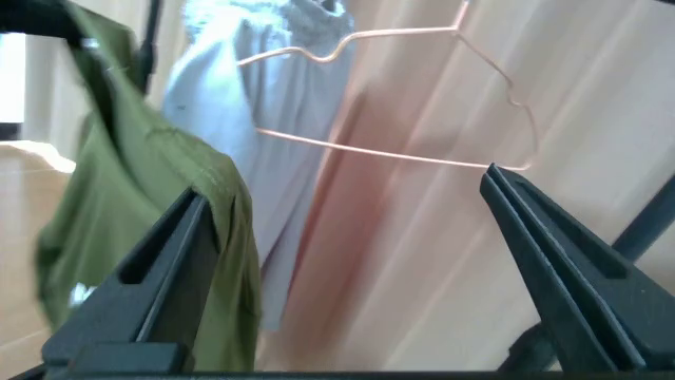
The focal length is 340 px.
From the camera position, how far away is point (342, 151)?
616 millimetres

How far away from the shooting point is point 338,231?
2.162 feet

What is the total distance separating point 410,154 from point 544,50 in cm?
22.6

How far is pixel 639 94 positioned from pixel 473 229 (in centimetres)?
26.2

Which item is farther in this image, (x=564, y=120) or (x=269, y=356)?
(x=269, y=356)

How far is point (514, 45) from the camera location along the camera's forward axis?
0.457 meters

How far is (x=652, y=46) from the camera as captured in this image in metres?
0.398

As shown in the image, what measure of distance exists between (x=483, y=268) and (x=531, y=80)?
0.283 meters

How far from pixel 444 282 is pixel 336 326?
0.259 m

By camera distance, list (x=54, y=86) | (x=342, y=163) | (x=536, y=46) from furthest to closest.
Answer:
(x=54, y=86), (x=342, y=163), (x=536, y=46)

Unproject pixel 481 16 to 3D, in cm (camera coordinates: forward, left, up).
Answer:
(46.8, -19.5, 24.0)

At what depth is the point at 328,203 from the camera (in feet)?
2.146

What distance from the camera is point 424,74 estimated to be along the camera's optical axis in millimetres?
518

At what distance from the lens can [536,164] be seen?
478 millimetres

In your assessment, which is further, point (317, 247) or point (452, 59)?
point (317, 247)

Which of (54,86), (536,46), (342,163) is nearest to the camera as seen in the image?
(536,46)

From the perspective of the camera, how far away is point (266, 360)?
0.851 m

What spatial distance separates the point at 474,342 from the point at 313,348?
34.9 cm

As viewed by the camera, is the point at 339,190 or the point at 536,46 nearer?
the point at 536,46

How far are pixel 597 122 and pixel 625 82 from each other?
5.2 cm

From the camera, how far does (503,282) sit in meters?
0.530

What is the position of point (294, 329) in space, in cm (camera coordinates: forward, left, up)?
(77.9, 9.9, -31.1)

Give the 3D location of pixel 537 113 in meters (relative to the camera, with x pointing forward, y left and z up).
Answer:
(0.462, -0.267, 0.106)
